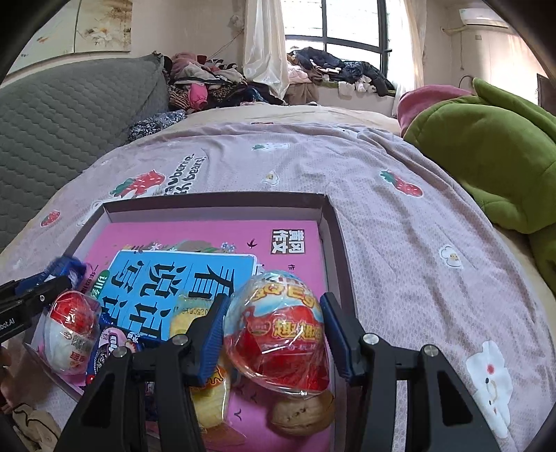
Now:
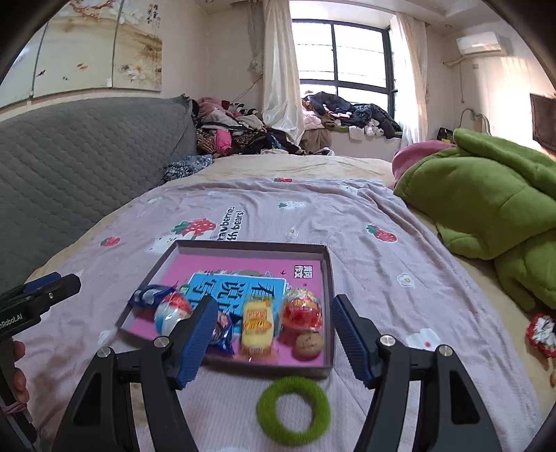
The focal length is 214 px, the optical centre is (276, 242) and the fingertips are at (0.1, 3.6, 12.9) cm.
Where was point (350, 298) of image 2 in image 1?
[372, 289]
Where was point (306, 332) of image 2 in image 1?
[295, 399]
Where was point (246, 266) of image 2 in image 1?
[193, 234]
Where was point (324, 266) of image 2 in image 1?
[325, 229]
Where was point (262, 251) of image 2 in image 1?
[220, 208]
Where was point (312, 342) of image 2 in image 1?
[310, 419]
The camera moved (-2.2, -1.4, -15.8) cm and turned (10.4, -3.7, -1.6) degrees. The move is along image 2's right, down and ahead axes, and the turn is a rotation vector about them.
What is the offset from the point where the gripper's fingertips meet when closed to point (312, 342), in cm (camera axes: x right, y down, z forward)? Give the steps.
Same point in image 1: (310, 419)
Lens distortion: too large to triangulate
Depth ≈ 21.8 cm
Right of the camera ≈ 4.1 cm
Down from the camera ≈ 11.1 cm
From the fingertips = (right, down, depth) − fingertips = (4.1, 11.1, 21.8) − (0.1, 3.6, 12.9) = (4.0, 7.5, 8.9) cm
Between the fingers? no
